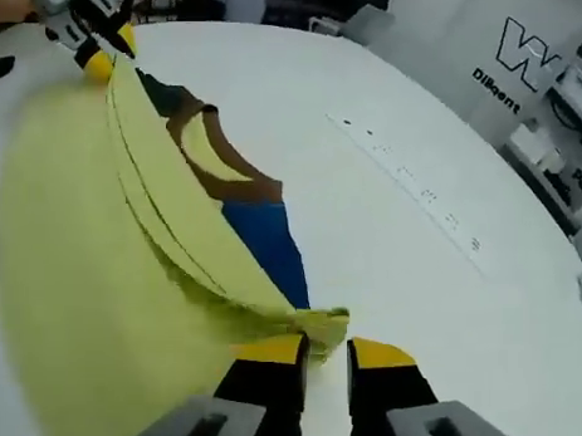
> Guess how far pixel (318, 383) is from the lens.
13.0cm, roughly.
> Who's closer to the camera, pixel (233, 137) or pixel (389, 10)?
The nearer one is pixel (233, 137).
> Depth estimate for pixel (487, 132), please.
Roughly 175.7cm from the viewpoint.
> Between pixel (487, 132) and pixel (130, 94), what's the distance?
That's roughly 248.9cm.
